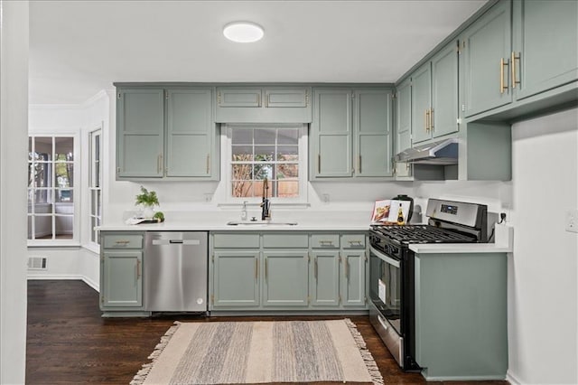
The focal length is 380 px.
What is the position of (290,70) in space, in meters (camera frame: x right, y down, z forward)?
(0.01, -1.17, 3.63)

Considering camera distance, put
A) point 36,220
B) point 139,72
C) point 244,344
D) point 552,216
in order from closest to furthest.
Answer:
point 552,216 → point 244,344 → point 139,72 → point 36,220

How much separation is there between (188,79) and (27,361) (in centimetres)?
282

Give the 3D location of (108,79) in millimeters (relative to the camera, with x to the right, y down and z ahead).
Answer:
(-1863, -1172, 3889)

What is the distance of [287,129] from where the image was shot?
439cm

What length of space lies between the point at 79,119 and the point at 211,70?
2.60 meters

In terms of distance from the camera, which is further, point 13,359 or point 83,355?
point 83,355

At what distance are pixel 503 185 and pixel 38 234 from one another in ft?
18.7

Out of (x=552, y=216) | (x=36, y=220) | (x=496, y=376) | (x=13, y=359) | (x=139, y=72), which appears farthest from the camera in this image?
(x=36, y=220)

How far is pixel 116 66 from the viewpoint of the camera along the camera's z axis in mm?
3494

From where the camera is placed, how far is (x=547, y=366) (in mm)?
2201

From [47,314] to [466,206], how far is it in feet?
13.3

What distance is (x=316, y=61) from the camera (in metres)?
3.38

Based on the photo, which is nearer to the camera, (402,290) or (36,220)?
(402,290)

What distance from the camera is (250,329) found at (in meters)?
3.41

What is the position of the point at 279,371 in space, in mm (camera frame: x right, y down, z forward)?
(-67, 1263, 2650)

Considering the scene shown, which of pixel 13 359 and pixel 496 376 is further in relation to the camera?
pixel 496 376

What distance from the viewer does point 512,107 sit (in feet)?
6.76

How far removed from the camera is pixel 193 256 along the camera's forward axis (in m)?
3.69

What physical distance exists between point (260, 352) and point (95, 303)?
2.25 metres

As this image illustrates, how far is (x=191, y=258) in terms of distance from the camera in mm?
3693

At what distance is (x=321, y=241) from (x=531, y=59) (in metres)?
2.37

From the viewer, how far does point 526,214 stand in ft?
7.85
